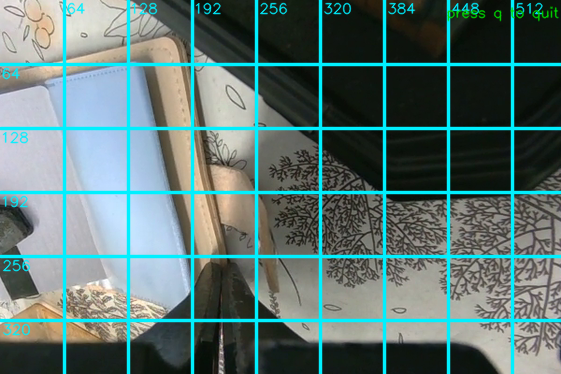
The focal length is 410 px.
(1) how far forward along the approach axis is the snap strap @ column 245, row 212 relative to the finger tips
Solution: approx. 0.7 centimetres
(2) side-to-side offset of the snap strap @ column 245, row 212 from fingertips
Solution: 0.8 centimetres to the right
